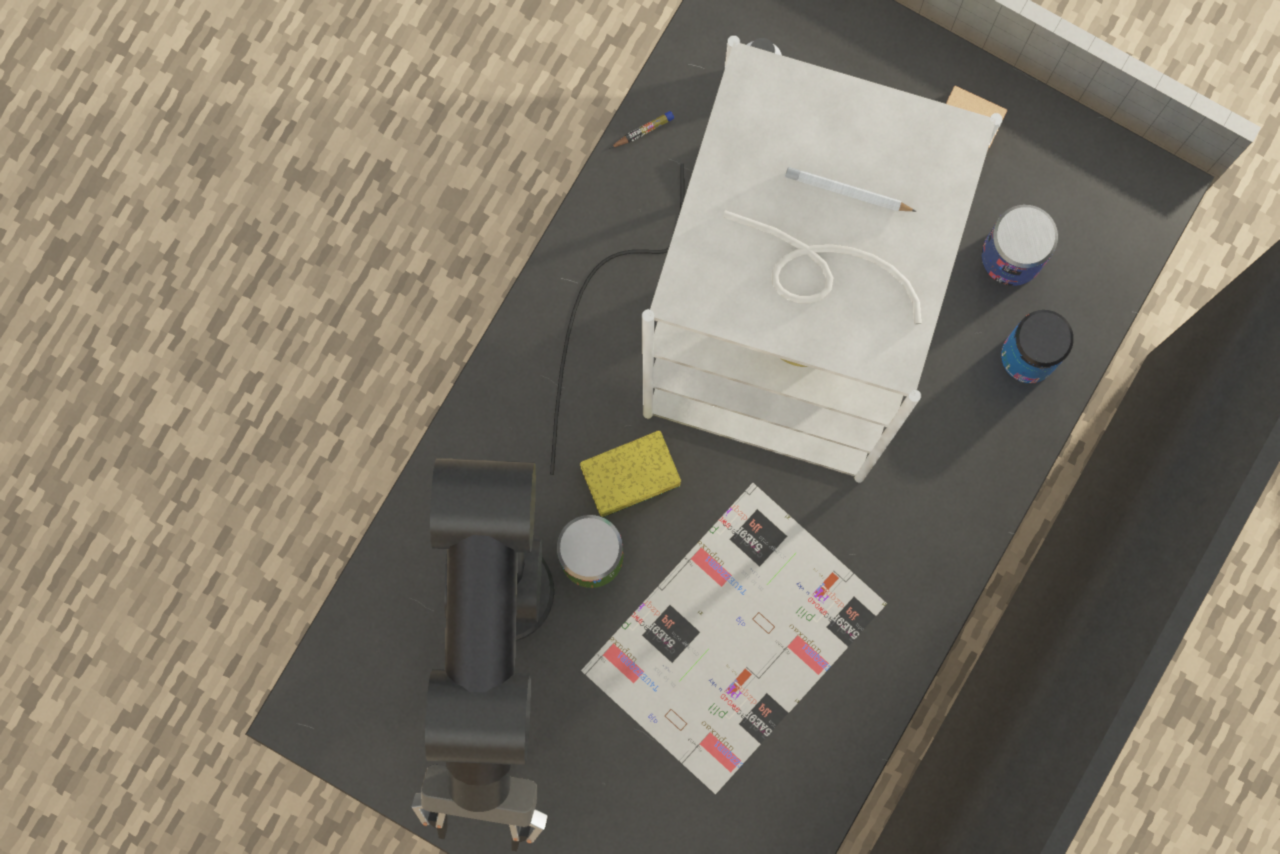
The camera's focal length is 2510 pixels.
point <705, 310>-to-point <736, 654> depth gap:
1.9 feet
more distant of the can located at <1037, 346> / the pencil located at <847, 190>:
the can
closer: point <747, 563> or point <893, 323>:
point <893, 323>
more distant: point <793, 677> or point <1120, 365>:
point <1120, 365>
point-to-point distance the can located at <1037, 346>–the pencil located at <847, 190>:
1.9 feet
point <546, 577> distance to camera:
9.5 feet
